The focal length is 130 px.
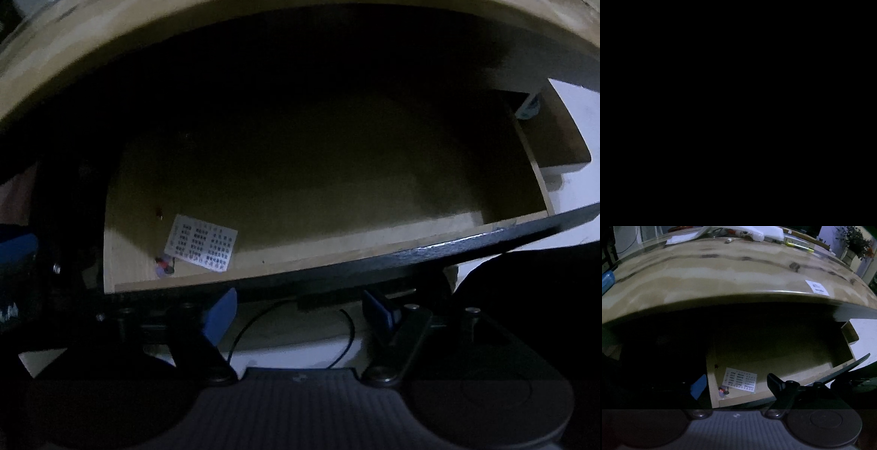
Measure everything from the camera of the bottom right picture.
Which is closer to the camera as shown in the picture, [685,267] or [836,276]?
[685,267]

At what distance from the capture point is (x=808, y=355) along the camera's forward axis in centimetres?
39.8

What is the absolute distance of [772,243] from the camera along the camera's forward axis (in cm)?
28.5

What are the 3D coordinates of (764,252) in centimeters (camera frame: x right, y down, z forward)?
(5.8, -20.0, 22.0)

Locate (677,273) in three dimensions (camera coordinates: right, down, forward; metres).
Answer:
(-0.086, -0.102, 0.150)

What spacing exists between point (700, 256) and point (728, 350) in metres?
0.27

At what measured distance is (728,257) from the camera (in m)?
0.19

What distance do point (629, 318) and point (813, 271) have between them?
0.34m

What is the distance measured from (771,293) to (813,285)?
0.317 feet

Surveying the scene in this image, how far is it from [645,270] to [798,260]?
33.1cm

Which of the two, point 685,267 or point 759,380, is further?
point 759,380

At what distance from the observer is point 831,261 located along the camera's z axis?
350mm

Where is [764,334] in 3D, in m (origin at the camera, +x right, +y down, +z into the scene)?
(0.091, -0.036, 0.418)

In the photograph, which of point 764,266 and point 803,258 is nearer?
point 764,266

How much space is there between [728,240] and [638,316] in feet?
0.88

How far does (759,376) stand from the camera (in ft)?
1.15

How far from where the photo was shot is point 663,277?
0.478ft

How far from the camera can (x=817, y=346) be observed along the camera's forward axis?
1.376 ft

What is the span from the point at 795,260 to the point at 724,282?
20.2 cm

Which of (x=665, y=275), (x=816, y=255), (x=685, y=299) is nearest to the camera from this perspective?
(x=685, y=299)

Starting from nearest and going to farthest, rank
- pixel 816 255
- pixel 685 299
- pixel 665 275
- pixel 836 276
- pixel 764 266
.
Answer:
pixel 685 299, pixel 665 275, pixel 764 266, pixel 836 276, pixel 816 255

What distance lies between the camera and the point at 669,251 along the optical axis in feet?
0.69

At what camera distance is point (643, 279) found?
146mm
